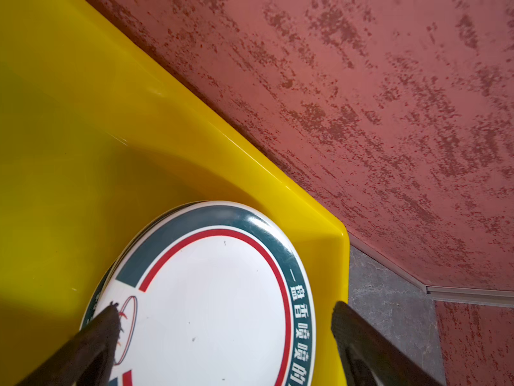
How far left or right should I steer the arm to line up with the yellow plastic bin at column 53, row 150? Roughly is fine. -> Just about 0.14 m to the left.
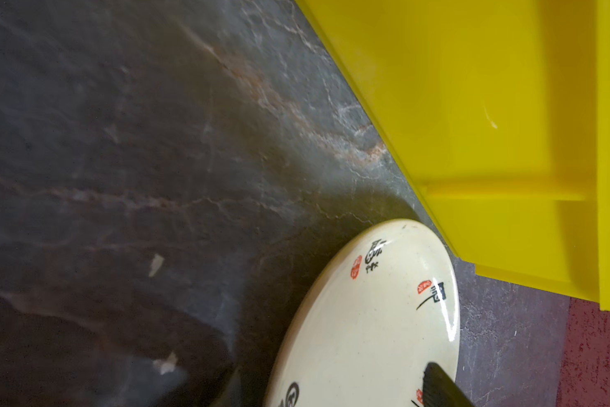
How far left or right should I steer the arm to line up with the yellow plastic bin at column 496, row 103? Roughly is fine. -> Just about 0.06 m to the right.
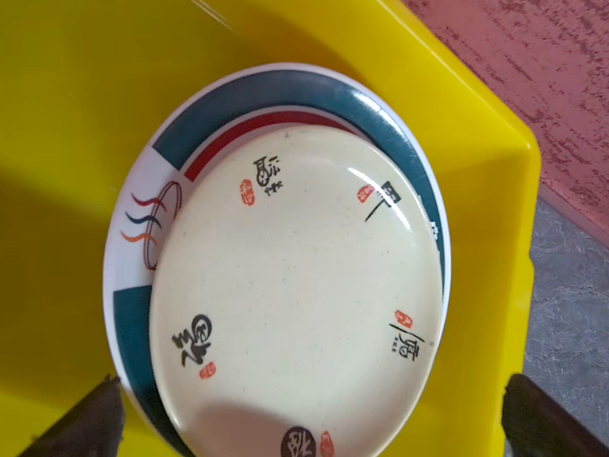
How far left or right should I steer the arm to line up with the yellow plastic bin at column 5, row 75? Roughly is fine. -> Just about 0.15 m to the left.
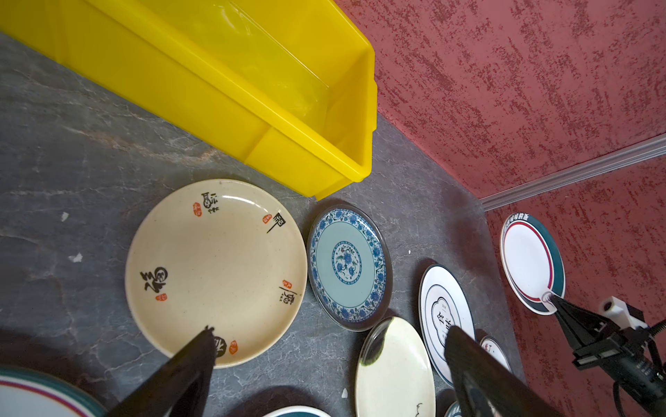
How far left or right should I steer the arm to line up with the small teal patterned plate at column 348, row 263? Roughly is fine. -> Just about 0.03 m to the right.
